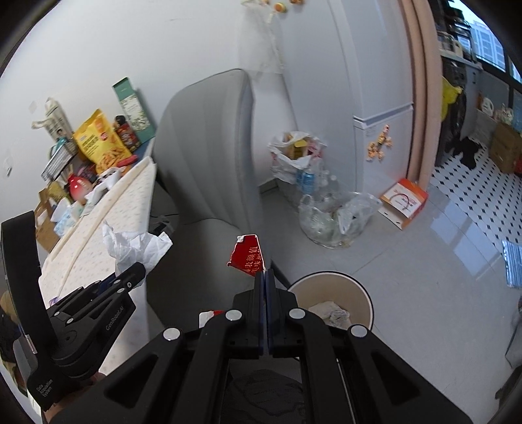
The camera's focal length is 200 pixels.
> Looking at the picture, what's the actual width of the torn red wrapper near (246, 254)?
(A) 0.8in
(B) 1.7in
A
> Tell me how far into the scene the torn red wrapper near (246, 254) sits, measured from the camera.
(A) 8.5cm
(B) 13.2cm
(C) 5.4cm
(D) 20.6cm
B
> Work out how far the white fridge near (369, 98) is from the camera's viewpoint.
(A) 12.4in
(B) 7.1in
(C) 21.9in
C
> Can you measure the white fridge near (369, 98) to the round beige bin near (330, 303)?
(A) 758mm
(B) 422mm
A
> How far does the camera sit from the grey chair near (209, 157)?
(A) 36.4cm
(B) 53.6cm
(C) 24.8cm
B
